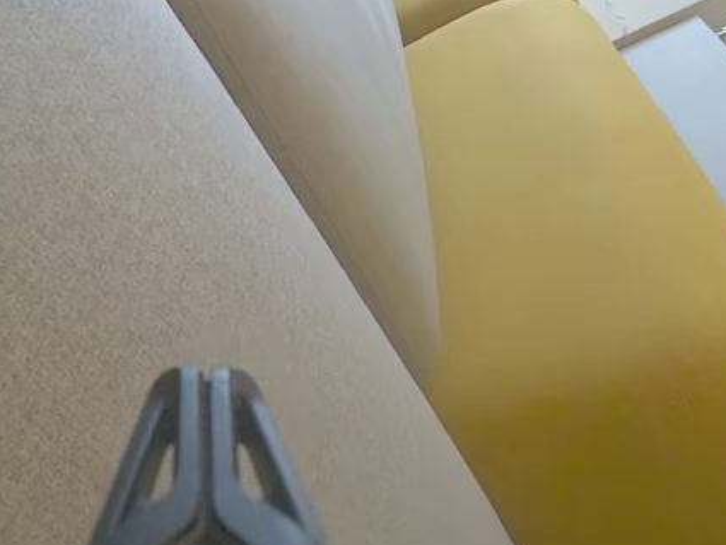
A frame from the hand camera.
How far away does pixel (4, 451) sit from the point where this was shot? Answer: That's 19.8 centimetres.
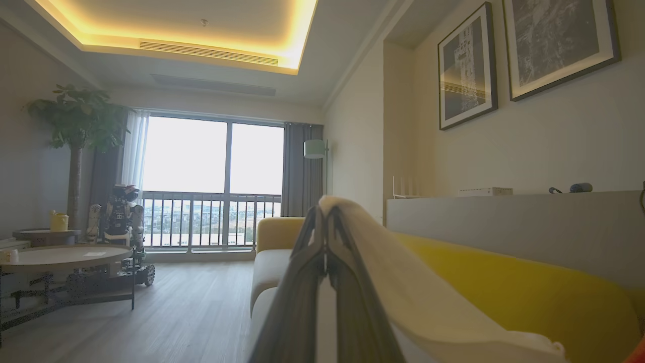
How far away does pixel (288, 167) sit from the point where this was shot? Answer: That's 376.0 centimetres.
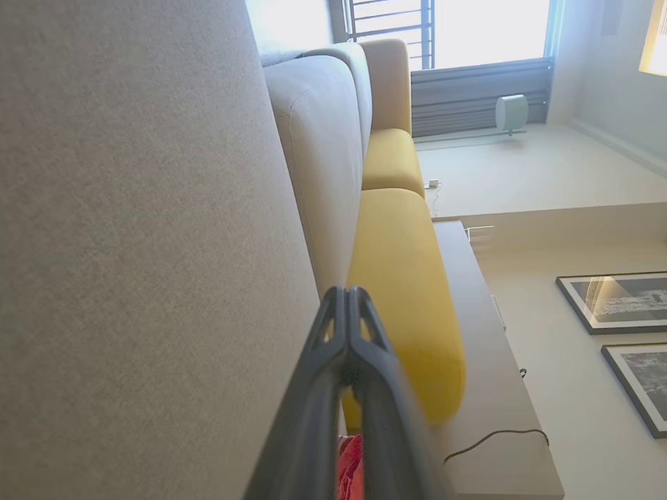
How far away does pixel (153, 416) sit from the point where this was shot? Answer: That's 18.3 centimetres.
